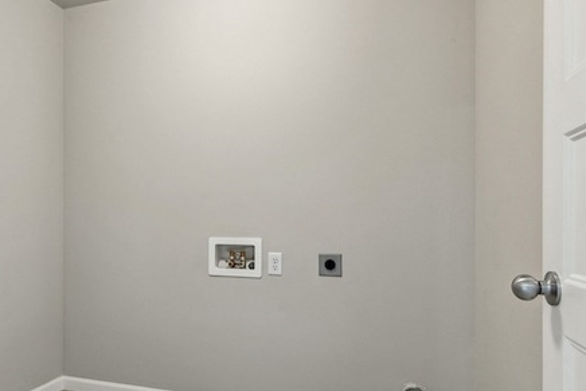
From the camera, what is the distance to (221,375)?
83.5 inches

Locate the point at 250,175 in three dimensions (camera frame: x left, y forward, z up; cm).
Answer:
(24, 218, 11)

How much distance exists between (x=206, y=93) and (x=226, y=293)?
114 centimetres

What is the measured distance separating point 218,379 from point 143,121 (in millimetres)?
1568

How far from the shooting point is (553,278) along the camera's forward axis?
2.77ft

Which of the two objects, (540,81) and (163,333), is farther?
(163,333)

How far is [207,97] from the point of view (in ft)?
7.37

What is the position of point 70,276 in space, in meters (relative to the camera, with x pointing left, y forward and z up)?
(1.42, 2.33, -0.51)

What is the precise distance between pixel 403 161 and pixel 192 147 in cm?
113

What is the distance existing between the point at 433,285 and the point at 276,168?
97cm

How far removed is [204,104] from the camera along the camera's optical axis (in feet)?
7.37

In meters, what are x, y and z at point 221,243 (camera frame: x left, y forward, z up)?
(0.41, 2.18, -0.28)

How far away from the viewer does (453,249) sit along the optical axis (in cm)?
199

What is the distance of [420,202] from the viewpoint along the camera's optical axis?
6.63 feet

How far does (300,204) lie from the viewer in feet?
6.95

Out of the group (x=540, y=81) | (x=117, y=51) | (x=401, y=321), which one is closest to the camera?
(x=540, y=81)

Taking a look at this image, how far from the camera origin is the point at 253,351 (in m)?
2.10

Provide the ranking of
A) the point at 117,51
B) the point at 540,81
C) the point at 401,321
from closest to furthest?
the point at 540,81
the point at 401,321
the point at 117,51

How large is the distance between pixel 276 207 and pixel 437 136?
0.85 meters

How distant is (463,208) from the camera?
199 centimetres

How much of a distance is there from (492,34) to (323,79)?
29.3 inches

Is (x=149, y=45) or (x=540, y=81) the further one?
(x=149, y=45)

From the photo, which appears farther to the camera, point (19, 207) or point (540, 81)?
point (19, 207)
